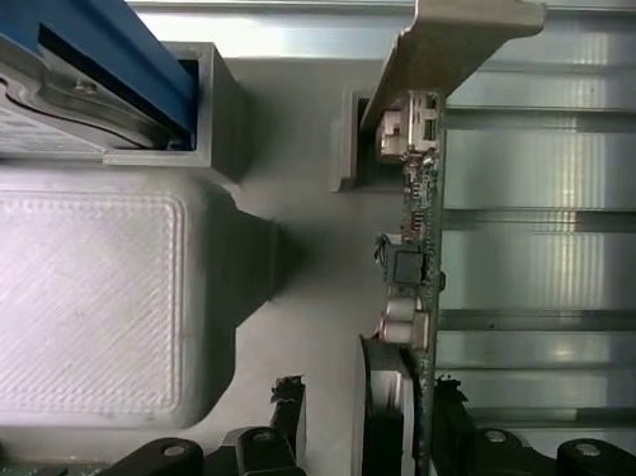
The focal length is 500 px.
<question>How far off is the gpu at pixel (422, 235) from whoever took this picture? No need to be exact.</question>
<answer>Looking through the camera, the gpu at pixel (422, 235) is about 12 cm away.</answer>
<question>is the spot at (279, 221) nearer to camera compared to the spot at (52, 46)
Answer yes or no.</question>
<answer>No.</answer>
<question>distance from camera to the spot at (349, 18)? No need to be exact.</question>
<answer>From the viewpoint of this photo, the spot at (349, 18) is 20 cm away.</answer>
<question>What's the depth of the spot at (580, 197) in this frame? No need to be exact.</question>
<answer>The distance from the camera to the spot at (580, 197) is 19 cm.</answer>
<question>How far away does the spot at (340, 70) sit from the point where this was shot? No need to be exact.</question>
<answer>Along the camera's viewing axis, the spot at (340, 70) is 19 cm out.</answer>
